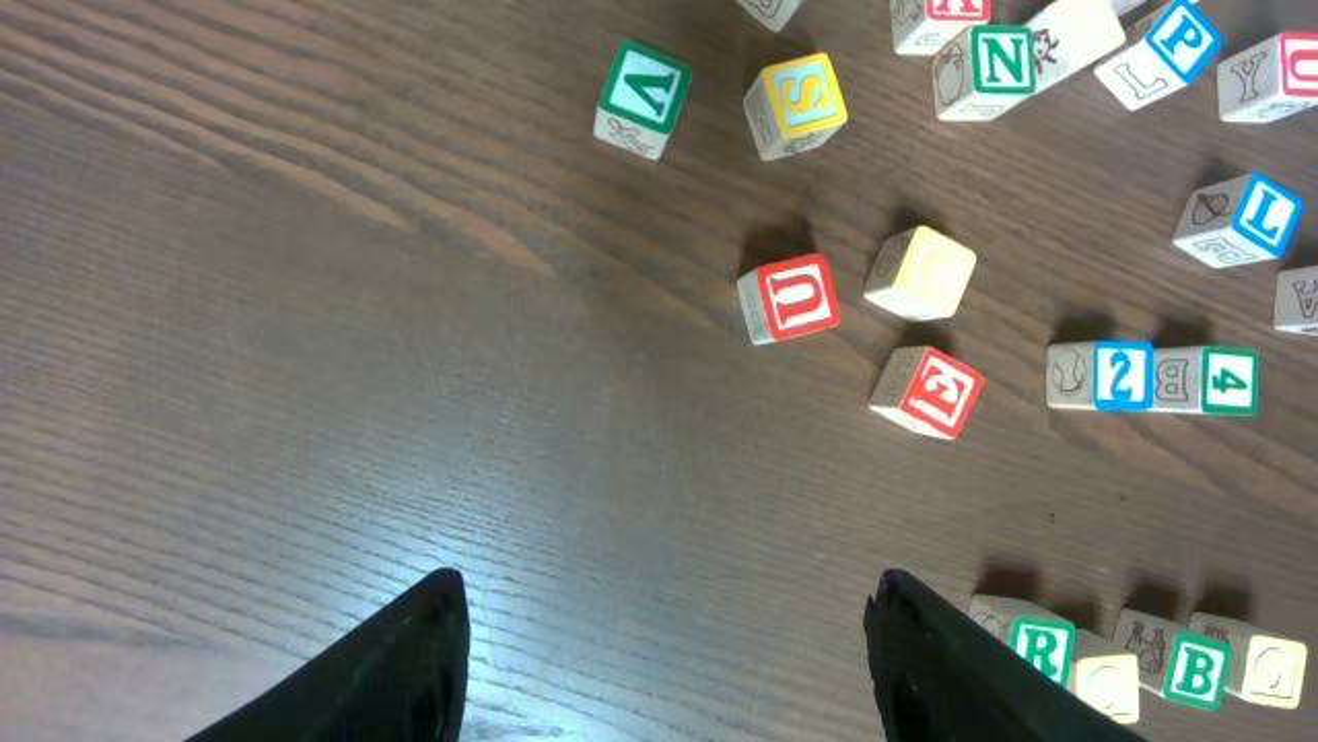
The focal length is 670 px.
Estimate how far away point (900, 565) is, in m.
0.304
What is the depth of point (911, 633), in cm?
8.0
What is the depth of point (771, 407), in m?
0.296
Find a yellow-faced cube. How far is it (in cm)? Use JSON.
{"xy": [793, 99], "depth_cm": 26.8}
